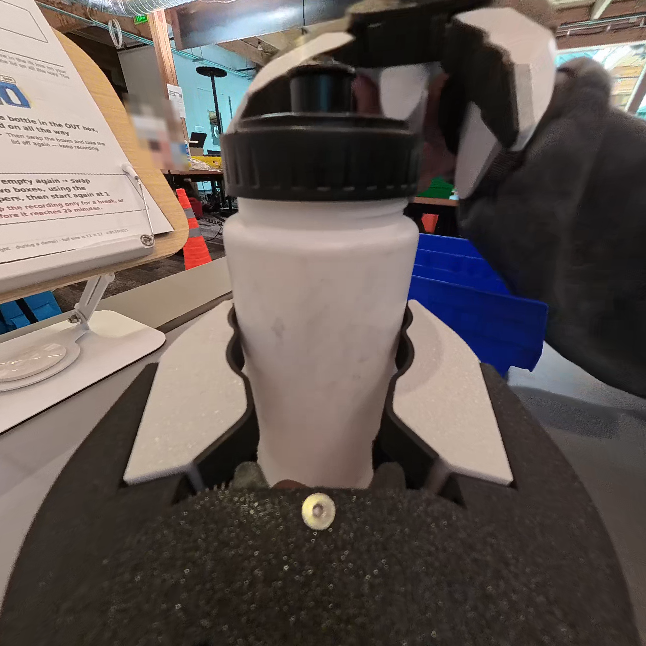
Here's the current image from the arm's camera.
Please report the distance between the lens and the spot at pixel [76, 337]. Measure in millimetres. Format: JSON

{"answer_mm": 336}

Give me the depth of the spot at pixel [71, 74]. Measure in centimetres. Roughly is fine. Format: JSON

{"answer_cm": 26}

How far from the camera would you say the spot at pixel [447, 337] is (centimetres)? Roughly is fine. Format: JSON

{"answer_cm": 10}

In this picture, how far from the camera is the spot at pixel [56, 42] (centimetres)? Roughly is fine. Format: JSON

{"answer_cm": 26}

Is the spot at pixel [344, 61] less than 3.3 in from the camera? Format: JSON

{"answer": false}

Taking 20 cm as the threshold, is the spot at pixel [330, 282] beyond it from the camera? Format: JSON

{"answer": false}

